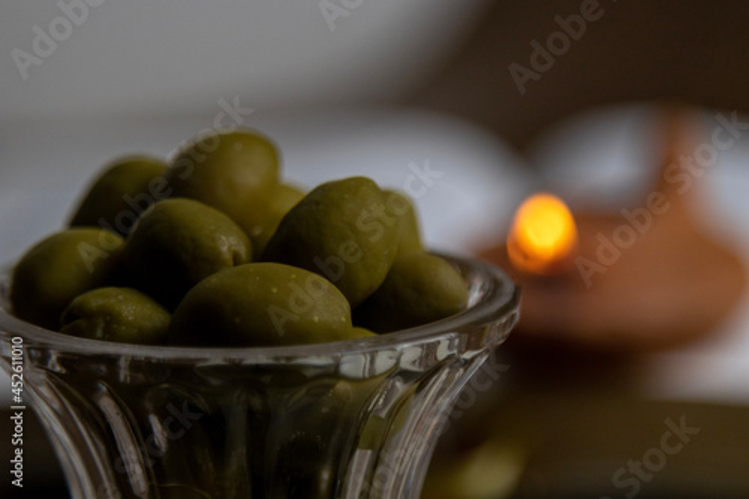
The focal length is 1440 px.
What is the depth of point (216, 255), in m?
0.215
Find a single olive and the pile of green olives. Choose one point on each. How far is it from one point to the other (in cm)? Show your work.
Single olive: at (261, 309), depth ~ 20.2 cm
Pile of green olives: at (231, 255), depth ~ 21.8 cm
Offset across the image ~ 0.9 cm
Depth offset = 21.8 - 20.2 = 1.6 cm
Total distance = sqrt(offset across the image**2 + depth offset**2) = sqrt(0.9**2 + 1.6**2) = 1.8 cm
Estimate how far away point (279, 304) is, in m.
0.202
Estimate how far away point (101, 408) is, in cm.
20.6
